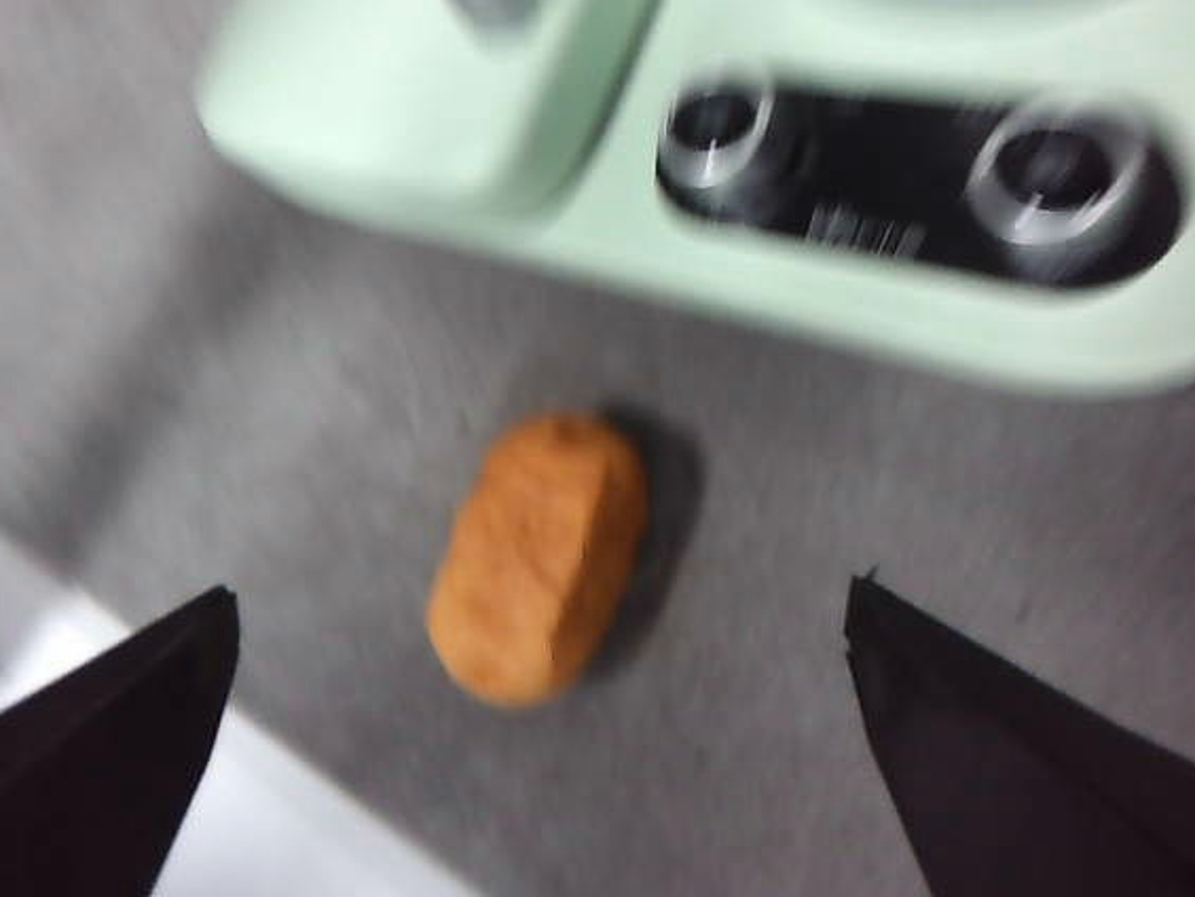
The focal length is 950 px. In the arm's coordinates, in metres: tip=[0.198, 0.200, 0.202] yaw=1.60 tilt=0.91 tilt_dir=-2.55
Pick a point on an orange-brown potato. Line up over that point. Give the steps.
Orange-brown potato: at (550, 525)
Where the gripper would land: (912, 689)
Gap right in the image ≈ -0.085 m
Gap up in the image ≈ 0.046 m
Image right, in the arm's axes = (cos(yaw), sin(yaw)) = (cos(1.60), sin(1.60)) = (-0.029, 1.000)
Image up, in the arm's axes = (-sin(yaw), cos(yaw)) = (-1.000, -0.029)
Move = gap right × image right + gap up × image up = -0.085 × (-0.029, 1.000) + 0.046 × (-1.000, -0.029) = (-0.044, -0.086) m
New position = tip + move = (0.198, 0.200) + (-0.044, -0.086) = (0.154, 0.114) m
Distance to move = √((-0.044)² + (-0.086)²) = 0.097 m
Already lined up (within 0.02 m)? 0.097 ≥ 0.02, so no
